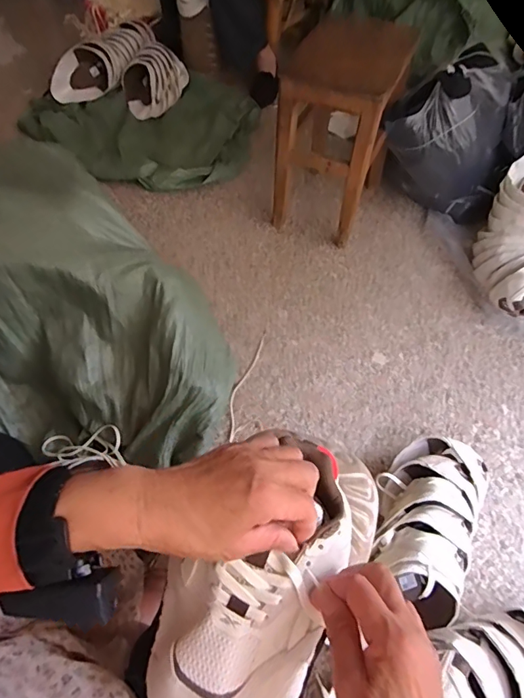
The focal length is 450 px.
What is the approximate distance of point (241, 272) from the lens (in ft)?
3.782

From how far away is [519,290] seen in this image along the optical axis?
3.295ft

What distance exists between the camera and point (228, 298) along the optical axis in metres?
1.098

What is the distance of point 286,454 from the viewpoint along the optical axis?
0.334m

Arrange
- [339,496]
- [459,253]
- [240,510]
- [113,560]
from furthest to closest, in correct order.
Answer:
[459,253] > [113,560] > [339,496] > [240,510]

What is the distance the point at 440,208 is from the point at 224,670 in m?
1.243

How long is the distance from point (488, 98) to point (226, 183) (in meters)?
0.704

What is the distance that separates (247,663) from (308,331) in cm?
79.5

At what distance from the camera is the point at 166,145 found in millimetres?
1389

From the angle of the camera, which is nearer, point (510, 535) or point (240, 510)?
point (240, 510)

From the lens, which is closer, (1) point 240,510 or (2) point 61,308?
(1) point 240,510

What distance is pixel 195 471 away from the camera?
0.305 m

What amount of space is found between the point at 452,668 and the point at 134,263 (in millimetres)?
802

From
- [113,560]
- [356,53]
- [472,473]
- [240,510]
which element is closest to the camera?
[240,510]

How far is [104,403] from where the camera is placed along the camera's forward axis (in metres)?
0.834

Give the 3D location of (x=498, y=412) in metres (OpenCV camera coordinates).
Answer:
(0.510, 0.138, 0.962)

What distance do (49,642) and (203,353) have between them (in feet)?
1.737

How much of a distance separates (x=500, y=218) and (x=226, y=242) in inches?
27.19

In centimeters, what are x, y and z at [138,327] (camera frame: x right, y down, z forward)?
(-23.4, -4.2, 84.3)

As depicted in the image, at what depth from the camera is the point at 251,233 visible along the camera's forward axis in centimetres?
122.3

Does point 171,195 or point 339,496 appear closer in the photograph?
point 339,496

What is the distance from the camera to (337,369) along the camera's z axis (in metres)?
1.003

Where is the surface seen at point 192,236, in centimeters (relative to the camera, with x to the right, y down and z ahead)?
(-18.8, -30.5, 120.6)
